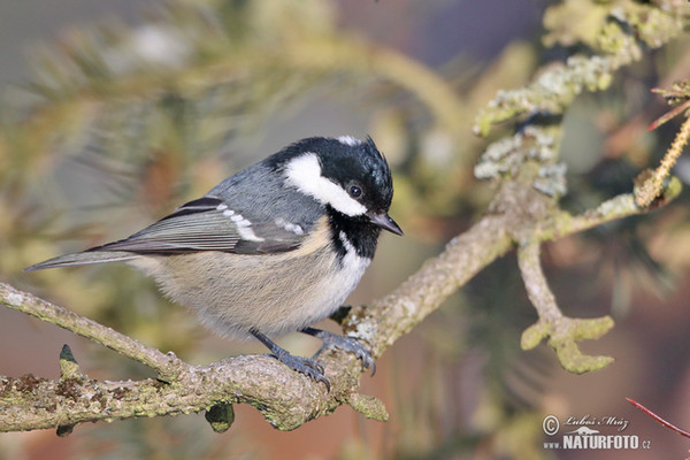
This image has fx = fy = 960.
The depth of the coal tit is 27cm.
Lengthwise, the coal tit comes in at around 10cm.
